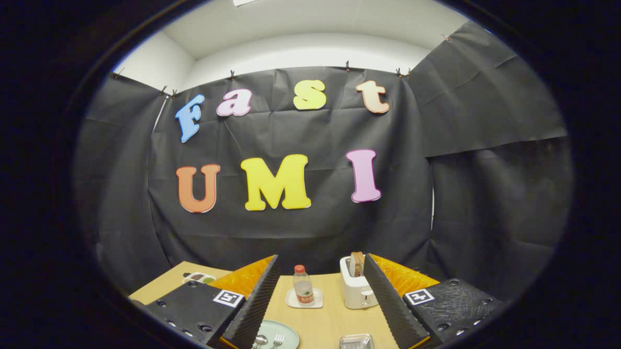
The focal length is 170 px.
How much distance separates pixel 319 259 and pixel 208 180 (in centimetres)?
77.6

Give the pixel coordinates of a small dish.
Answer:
(198, 277)

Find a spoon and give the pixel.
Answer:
[257,345]

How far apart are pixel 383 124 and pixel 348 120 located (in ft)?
0.680

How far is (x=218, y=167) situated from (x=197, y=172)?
0.155 metres

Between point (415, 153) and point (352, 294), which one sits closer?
point (352, 294)

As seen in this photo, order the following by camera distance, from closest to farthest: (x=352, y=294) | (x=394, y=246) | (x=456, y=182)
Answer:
(x=352, y=294) < (x=456, y=182) < (x=394, y=246)

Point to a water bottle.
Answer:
(302,286)

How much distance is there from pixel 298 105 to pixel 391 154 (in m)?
0.614

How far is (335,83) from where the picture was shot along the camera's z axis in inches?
36.62

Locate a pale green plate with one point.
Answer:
[287,331]

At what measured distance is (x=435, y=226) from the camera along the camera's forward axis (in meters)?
0.718

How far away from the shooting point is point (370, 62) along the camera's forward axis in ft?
3.152

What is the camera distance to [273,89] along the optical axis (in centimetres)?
91.2

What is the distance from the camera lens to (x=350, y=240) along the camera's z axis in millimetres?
795

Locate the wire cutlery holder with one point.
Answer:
[356, 346]

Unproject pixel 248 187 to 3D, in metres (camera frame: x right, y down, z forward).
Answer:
(-0.316, 0.071, 0.823)

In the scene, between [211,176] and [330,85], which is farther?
[330,85]

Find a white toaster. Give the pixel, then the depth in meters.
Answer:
(356, 286), 0.357 meters

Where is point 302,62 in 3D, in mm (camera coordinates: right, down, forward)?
(-79, -933, 954)

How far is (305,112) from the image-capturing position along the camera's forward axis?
88.9 centimetres

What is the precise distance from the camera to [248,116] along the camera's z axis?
879 millimetres

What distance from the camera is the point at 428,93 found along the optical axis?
2.395 feet
